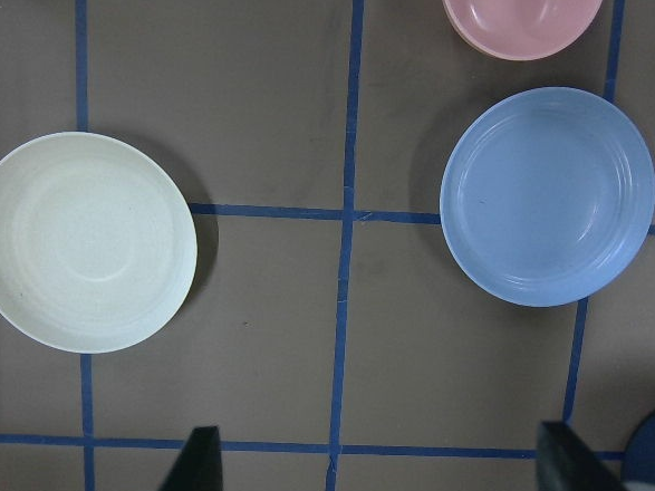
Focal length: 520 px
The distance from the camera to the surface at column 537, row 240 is 49.5 centimetres.
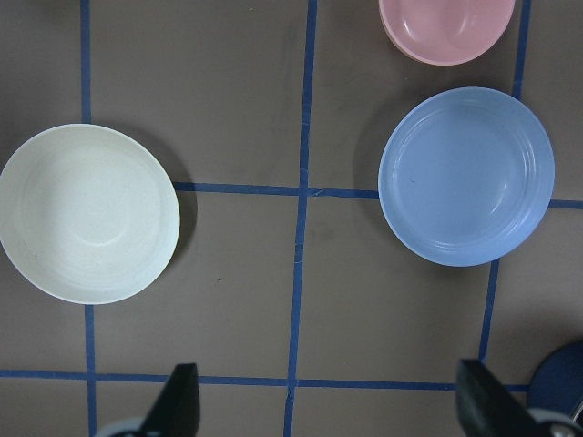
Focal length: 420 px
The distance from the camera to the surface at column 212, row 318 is 51.3 centimetres.
